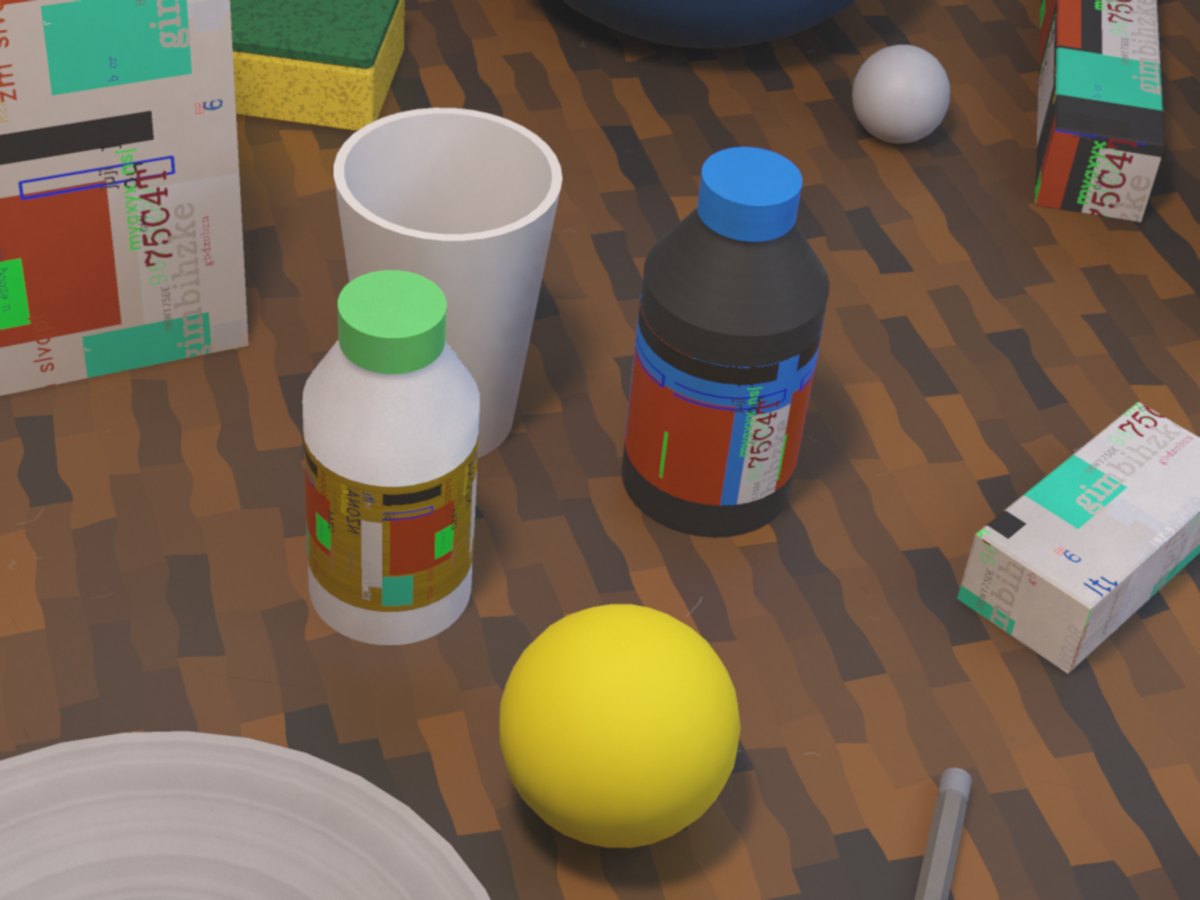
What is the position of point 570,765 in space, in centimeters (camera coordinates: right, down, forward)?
(-0.8, 8.3, 53.7)

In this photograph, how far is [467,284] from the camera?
62.5cm

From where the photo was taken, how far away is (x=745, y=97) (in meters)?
0.866

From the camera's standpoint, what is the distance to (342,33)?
31.96 inches

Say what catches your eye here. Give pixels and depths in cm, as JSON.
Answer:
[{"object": "ball", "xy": [901, 94], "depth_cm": 82.1}, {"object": "cup", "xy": [457, 195], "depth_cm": 67.8}]

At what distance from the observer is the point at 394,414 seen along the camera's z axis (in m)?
0.570

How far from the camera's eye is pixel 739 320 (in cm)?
61.2

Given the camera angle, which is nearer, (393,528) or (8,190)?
(393,528)

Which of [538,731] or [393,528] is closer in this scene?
[538,731]

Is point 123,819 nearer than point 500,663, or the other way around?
point 123,819

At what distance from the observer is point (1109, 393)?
29.15 inches

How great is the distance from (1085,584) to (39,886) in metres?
0.317

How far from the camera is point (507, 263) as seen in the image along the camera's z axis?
0.626m

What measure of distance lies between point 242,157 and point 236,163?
141mm

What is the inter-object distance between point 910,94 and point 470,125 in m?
0.233

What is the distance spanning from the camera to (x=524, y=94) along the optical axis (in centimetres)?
85.5

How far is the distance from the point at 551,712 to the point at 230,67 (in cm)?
24.1

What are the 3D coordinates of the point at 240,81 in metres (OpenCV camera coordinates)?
(-0.143, -0.147, 0.815)
